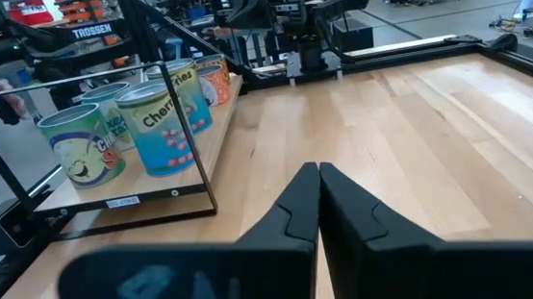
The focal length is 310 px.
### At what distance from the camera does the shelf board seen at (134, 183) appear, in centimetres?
That's 36.5 cm.

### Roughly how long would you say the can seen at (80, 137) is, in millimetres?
It measures roughly 104 mm.

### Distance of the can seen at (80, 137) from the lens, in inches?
13.7 in, roughly.

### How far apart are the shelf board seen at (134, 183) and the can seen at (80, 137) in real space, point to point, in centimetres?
About 7.8 cm, straight-line.

